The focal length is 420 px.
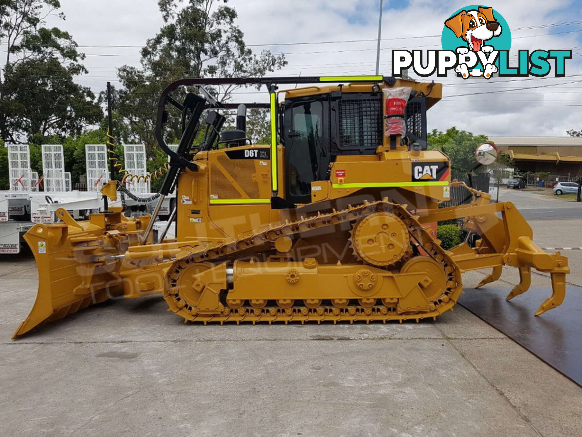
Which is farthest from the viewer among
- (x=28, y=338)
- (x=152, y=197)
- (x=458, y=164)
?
(x=458, y=164)

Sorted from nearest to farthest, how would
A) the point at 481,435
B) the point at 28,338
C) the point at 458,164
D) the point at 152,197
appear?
the point at 481,435 < the point at 28,338 < the point at 152,197 < the point at 458,164

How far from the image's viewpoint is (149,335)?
5098 millimetres

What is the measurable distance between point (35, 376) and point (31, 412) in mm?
762

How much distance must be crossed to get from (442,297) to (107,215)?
16.8ft

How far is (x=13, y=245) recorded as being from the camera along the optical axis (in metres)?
10.6

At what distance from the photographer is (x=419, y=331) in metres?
5.09

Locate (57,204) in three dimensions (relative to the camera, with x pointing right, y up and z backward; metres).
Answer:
(-5.74, 0.35, -10.27)

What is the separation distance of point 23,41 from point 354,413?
117 ft

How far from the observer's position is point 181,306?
541 centimetres

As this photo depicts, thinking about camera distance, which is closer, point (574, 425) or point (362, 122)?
point (574, 425)

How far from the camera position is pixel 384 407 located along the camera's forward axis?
3385 mm

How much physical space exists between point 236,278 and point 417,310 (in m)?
2.35

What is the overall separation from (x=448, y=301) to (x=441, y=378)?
1689 millimetres

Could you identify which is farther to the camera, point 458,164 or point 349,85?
point 458,164

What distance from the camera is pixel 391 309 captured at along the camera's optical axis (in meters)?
5.41

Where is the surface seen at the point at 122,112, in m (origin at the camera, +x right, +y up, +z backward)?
(-11.33, 7.12, -28.05)

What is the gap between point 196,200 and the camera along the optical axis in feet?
19.6

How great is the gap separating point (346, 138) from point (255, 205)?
1.56m

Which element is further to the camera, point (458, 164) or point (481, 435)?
point (458, 164)

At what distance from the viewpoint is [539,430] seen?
10.00 feet

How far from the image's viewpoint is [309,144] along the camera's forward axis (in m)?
5.66

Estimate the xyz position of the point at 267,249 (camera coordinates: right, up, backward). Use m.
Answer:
(-0.32, -0.43, -5.76)
